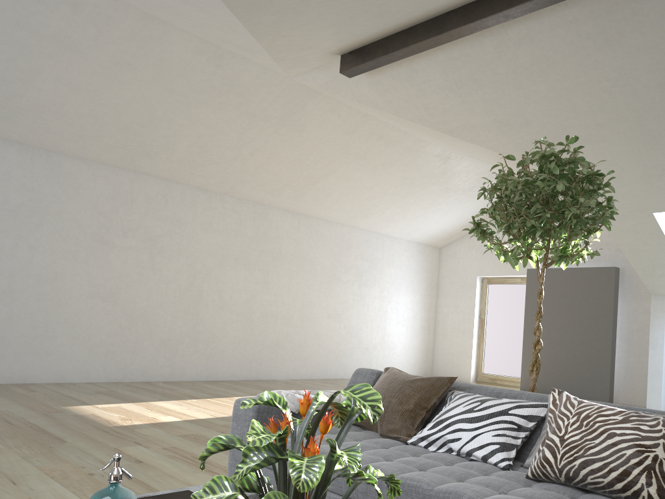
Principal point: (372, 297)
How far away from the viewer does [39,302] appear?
683cm

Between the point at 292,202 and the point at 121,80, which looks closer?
the point at 121,80

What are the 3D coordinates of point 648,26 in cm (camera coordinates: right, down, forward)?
(214, -210, 447)

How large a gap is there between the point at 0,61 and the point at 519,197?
5293mm

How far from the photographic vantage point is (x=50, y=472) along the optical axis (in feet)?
10.5

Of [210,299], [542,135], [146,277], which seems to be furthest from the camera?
[210,299]

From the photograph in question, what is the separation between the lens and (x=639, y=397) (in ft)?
30.6

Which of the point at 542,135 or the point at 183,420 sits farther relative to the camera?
the point at 542,135

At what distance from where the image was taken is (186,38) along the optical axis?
571 cm

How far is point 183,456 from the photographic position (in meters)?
3.80

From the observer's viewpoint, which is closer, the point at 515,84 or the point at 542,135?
the point at 515,84

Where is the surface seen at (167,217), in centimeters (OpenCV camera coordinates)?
(-283, -110, 796)

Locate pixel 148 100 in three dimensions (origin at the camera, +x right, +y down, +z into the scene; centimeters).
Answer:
(-249, -219, 642)

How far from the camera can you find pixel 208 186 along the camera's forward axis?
832cm

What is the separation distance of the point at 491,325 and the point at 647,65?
23.9ft

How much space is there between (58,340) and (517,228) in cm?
614

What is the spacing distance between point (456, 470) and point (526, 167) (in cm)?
175

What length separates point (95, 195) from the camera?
23.9 ft

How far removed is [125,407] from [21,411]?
87cm

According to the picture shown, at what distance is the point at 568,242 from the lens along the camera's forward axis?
289cm

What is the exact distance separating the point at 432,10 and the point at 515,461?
12.6ft

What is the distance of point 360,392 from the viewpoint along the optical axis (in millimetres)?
1171

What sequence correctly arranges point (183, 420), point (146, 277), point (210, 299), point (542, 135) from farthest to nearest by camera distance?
point (210, 299) > point (146, 277) > point (542, 135) > point (183, 420)
